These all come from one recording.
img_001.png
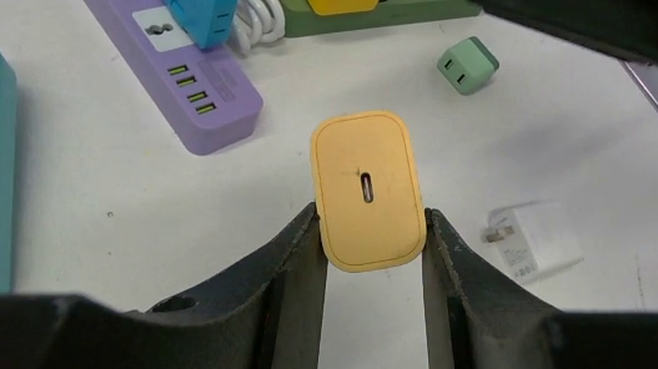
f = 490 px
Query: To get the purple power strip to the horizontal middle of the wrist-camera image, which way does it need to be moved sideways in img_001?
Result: right
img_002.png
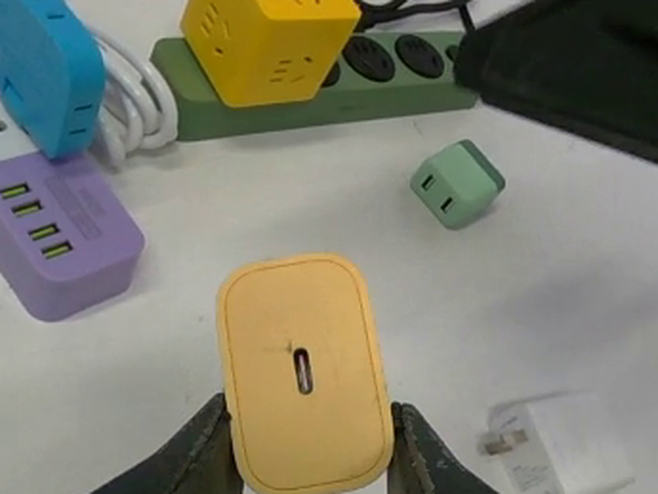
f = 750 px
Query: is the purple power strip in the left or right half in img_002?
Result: left
